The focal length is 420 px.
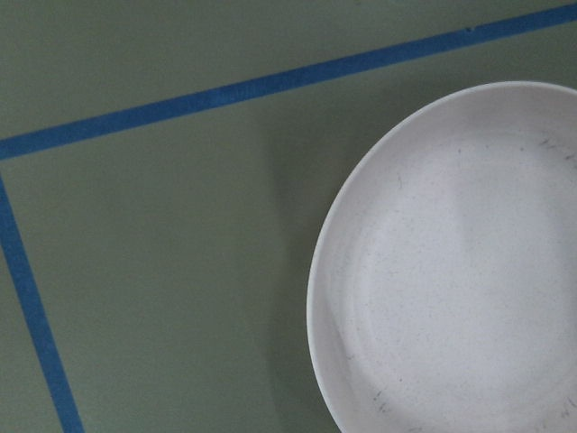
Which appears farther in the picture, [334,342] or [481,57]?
[481,57]

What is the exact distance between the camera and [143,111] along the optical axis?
214 mm

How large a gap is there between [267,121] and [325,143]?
0.033 meters

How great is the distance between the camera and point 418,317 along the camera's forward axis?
0.231 meters

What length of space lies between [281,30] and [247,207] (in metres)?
0.095

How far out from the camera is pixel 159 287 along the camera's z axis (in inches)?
8.64

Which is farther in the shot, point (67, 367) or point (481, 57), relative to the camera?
point (481, 57)

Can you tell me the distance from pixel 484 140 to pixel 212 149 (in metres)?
0.147

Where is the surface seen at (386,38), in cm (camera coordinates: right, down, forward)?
(5.3, -9.9, 22.9)

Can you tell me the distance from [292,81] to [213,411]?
0.182 meters

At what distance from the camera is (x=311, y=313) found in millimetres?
199

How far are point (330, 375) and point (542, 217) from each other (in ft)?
0.493

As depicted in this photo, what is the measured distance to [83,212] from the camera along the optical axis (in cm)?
21.2

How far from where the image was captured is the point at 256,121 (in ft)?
0.727

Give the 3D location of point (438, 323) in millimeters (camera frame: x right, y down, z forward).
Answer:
(83, 58, 232)

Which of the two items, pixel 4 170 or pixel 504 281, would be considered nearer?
pixel 4 170

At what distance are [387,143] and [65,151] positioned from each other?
159 millimetres

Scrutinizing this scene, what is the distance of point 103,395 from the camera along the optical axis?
218 millimetres

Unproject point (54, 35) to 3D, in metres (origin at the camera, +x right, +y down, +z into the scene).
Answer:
(-0.116, -0.091, 0.206)

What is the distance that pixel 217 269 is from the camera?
0.732ft

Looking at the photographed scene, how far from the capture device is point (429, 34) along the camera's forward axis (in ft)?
0.764
